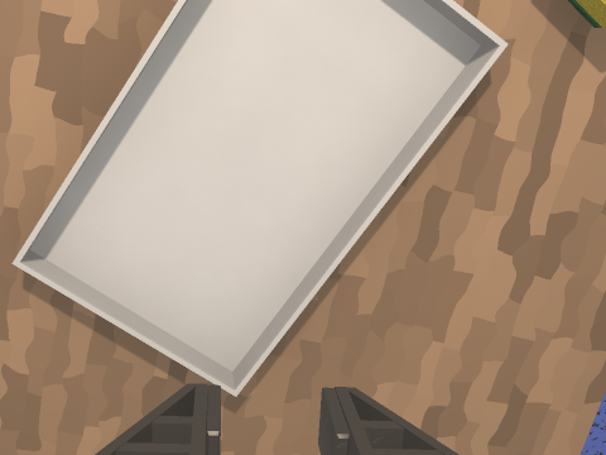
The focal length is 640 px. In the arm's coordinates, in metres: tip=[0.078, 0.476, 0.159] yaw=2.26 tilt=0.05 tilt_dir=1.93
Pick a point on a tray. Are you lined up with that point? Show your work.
Tray: pixel (250, 166)
Going straight down, the gripper lands at: (217, 160)
Gap right in the picture ≈ 0.019 m
Gap up in the picture ≈ -0.002 m
Picture right, in the arm's axes = (cos(yaw), sin(yaw)) = (cos(2.26), sin(2.26)) = (-0.636, 0.772)
Picture up, in the arm's axes = (-sin(yaw), cos(yaw)) = (-0.772, -0.636)
Move = gap right × picture right + gap up × picture up = 0.019 × (-0.636, 0.772) + (-0.002) × (-0.772, -0.636) = (-0.011, 0.016) m
New position = tip + move = (0.078, 0.476) + (-0.011, 0.016) = (0.067, 0.492) m
Length of the move = √((-0.011)² + 0.016²) = 0.019 m
Lined up (within 0.02 m)? 0.019 < 0.02, so yes
